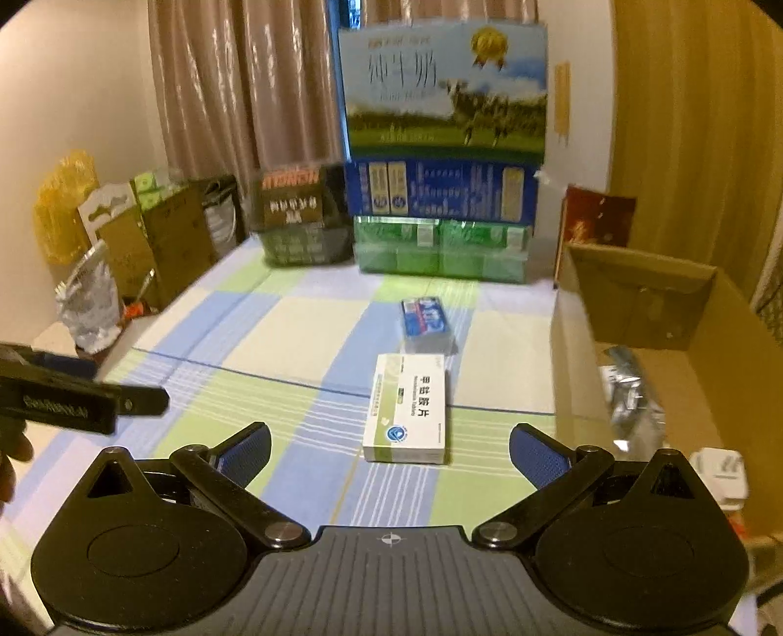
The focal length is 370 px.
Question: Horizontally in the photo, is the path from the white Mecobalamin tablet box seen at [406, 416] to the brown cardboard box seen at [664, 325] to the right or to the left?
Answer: Right.

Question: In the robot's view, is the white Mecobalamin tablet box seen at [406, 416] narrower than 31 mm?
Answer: No.

